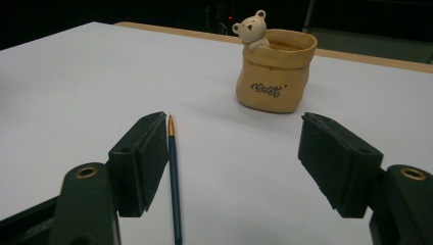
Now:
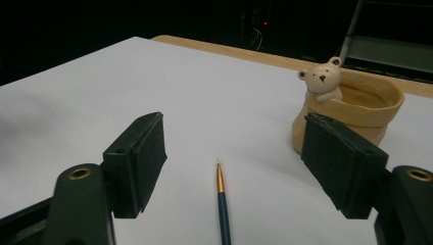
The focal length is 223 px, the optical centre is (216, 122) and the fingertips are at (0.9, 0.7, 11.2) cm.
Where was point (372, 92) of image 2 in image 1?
[297, 46]
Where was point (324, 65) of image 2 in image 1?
[251, 18]
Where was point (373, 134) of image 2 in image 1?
[297, 76]
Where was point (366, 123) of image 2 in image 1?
[289, 65]
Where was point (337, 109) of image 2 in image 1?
[265, 55]
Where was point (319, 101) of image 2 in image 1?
[251, 50]
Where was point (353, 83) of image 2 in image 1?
[283, 39]
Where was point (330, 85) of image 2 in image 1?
[257, 33]
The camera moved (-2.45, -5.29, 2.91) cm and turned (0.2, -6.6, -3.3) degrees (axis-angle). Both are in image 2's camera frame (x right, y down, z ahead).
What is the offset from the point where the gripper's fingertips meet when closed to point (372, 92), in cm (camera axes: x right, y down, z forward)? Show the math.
Match in image 1: (297, 46)
Lens distortion: small
Without the rotation = (297, 46) rotated by (-0.2, 6.6, 3.3) degrees = (332, 49)
Shift in y = 49 - 92 = -43 px
Pixels from centre = 49 - 122 = -73 px
Depth = (focal length * move down - pixels from centre * move ahead) / shift = (223 * (-5.29) - (-73) * 2.91) / (-43) = (-1179.67 - (-212.43)) / (-43) = -967.24 / (-43) = 22.5 cm
Right of the camera ≈ 15.9 cm
Down from the camera ≈ -3.1 cm
From the fingertips = (right, down, depth) - fingertips = (15.9, -3.1, 22.5) - (0.9, 0.7, 11.2) = (15.0, -3.8, 11.3) cm
Between the fingers? no
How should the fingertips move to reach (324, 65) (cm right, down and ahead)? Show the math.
Match in image 1: (251, 18)
Lens distortion: small
Without the rotation = (251, 18) rotated by (-0.2, 6.6, 3.3) degrees = (284, 19)
Shift in y = 19 - 65 = -46 px
Pixels from centre = 19 - 122 = -103 px
Depth = (focal length * move down - pixels from centre * move ahead) / shift = (223 * (-5.29) - (-103) * 2.91) / (-46) = (-1179.67 - (-299.73)) / (-46) = -879.94 / (-46) = 19.1 cm
Right of the camera = (x - centre x) * depth / focal length = (324 - 216) * 19.1 / 223 = 9.3 cm
Down from the camera = (y - centre y) * depth / focal length = (65 - 122) * 19.1 / 223 = -4.9 cm
From the fingertips = (right, down, depth) - fingertips = (9.3, -4.9, 19.1) - (0.9, 0.7, 11.2) = (8.4, -5.6, 7.9) cm
Between the fingers? no
